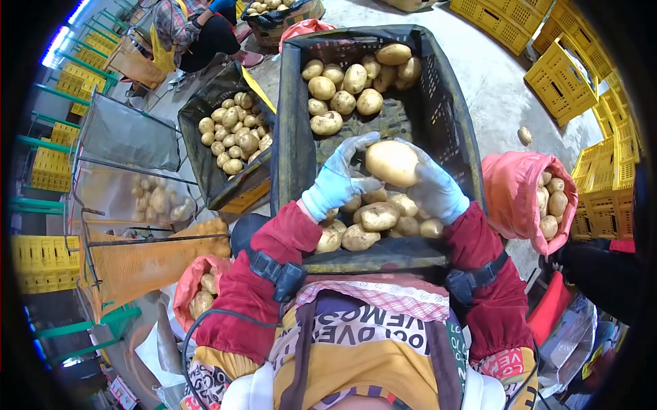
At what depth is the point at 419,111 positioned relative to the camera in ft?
1.70

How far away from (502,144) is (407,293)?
91.2 centimetres

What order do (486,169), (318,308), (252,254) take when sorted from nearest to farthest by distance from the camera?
(318,308) → (252,254) → (486,169)

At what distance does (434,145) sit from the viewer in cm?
49.3

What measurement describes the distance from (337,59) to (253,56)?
0.76 m

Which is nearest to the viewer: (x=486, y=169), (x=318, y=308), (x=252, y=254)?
(x=318, y=308)

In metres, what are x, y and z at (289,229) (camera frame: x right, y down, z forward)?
(-0.062, 0.028, 0.318)

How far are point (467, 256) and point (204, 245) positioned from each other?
0.97m

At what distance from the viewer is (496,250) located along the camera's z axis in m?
0.26

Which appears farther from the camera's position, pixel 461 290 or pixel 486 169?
pixel 486 169

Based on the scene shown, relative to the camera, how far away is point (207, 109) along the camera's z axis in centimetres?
86.1

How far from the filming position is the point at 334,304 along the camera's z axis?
0.886ft

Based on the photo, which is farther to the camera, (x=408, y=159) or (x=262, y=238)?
(x=262, y=238)

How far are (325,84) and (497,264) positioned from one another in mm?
580

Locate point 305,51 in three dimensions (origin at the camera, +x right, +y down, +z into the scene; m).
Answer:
(-0.066, -0.440, 0.450)

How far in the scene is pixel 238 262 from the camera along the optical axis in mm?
322

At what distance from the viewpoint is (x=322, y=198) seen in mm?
322

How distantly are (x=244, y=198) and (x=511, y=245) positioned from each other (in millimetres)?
1191

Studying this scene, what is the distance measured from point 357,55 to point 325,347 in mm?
681

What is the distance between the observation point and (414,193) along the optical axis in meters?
0.34

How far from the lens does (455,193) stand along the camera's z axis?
287 millimetres

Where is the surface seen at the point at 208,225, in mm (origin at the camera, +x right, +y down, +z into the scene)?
(-546, 66, 831)
